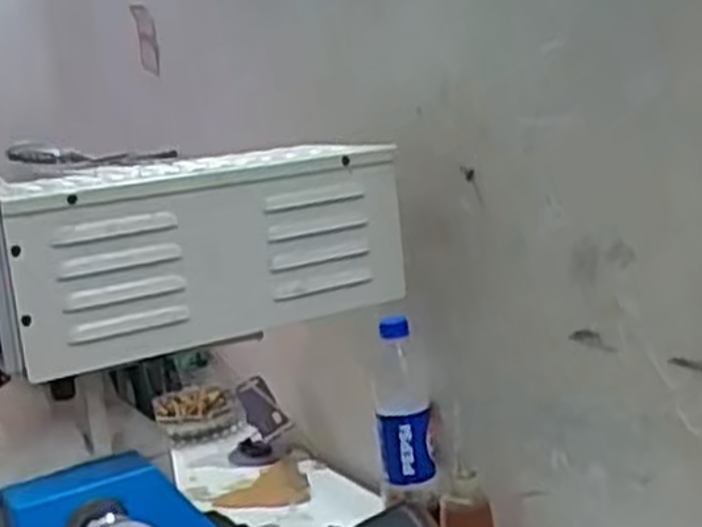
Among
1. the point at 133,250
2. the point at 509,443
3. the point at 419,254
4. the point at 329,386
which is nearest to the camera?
the point at 133,250

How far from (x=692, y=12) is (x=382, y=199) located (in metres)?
0.273

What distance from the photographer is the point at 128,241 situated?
70.7cm

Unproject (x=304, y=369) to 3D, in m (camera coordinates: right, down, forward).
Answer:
(-0.071, 0.164, 1.499)

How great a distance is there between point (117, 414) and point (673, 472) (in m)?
0.450

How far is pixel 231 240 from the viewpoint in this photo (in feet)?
2.444

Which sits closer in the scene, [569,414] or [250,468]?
[569,414]

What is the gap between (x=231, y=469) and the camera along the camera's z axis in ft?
4.106

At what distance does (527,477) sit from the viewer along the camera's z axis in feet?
2.918

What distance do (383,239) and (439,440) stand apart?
273 millimetres

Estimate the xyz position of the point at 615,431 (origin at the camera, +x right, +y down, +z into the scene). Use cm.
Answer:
(21.5, 13.6, 79.3)

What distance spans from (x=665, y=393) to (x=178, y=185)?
40.4cm

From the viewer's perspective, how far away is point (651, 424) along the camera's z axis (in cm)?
76.2

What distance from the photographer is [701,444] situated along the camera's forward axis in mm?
728

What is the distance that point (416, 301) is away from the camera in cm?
101.2

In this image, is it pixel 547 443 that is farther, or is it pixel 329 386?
pixel 329 386

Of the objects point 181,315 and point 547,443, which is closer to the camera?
point 181,315

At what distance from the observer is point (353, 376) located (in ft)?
5.013

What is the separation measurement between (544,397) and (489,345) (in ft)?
0.222

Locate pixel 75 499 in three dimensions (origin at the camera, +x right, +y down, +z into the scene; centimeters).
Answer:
(-20.8, 17.9, 72.9)

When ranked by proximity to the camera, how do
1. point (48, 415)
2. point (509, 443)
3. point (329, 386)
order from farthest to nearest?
point (329, 386) → point (509, 443) → point (48, 415)

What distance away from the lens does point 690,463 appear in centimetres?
73.7

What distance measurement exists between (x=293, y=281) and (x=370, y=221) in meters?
0.085
